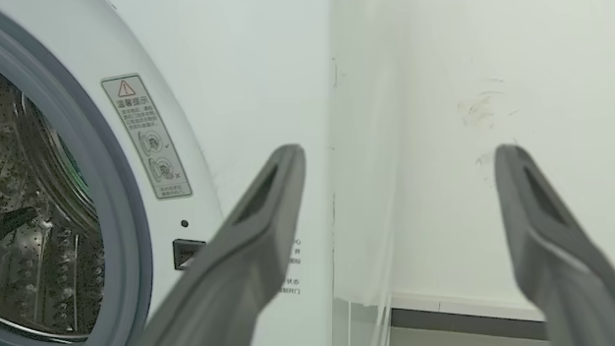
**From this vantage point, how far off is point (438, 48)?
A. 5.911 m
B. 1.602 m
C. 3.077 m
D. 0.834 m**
D

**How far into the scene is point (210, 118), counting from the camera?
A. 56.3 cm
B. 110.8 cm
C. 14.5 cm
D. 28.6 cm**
D

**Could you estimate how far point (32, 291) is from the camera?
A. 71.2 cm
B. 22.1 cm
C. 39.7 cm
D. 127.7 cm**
A

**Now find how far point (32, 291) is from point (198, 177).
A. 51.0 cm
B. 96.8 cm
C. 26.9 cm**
A

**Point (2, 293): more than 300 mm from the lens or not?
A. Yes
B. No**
A

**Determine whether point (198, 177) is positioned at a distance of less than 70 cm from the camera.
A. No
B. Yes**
B

